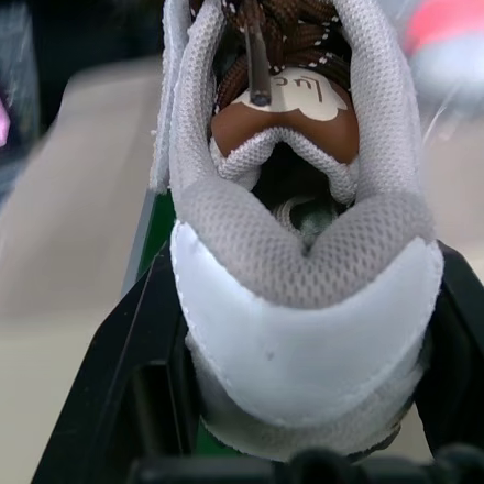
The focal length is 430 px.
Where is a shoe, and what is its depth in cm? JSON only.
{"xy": [307, 259], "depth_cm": 5.9}
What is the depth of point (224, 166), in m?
0.079
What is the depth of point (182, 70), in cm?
8.5
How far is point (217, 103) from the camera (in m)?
0.085
